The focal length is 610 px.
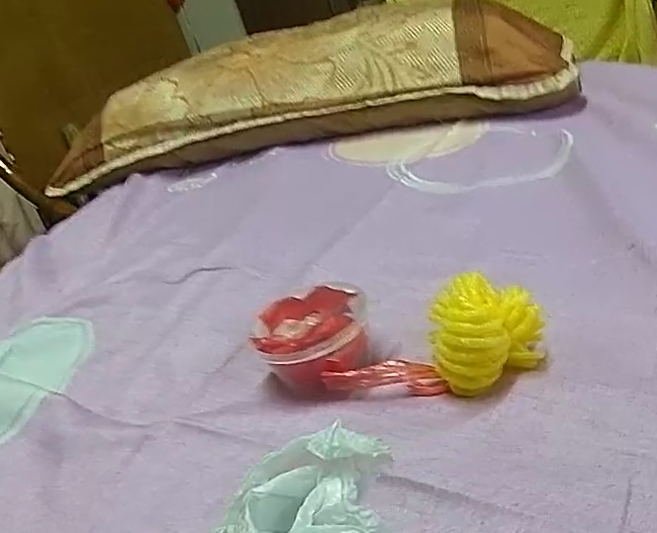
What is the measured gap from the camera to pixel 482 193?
409mm

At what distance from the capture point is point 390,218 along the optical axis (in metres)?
0.407

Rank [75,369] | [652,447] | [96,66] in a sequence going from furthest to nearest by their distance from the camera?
[96,66]
[75,369]
[652,447]

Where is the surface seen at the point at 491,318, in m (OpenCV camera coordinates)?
(0.063, 0.019, 0.230)

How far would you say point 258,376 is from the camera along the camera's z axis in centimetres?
28.8

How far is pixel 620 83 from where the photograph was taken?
56.6 centimetres

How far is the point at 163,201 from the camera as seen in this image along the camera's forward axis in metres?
0.583

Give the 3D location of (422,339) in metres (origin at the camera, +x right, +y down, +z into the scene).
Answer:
(0.043, 0.033, 0.280)

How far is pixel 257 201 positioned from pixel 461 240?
0.661 feet

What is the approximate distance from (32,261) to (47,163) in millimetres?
1682

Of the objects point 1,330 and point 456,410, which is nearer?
point 456,410

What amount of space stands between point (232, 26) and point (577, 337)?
2.550 meters

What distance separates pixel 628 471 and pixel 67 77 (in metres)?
2.313

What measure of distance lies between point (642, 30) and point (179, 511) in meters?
1.174

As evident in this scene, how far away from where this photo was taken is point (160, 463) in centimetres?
25.1

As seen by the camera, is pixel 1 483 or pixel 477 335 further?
pixel 1 483

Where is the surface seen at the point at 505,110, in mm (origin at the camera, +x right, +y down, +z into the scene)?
(161, -152, 543)

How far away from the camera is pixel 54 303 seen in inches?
17.77

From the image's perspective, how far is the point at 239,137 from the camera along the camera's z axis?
24.49 inches

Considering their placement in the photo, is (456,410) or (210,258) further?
(210,258)

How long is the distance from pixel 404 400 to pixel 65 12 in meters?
2.319

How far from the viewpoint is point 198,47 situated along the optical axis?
2622 mm

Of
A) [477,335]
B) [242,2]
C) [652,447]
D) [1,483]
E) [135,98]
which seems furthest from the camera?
[242,2]
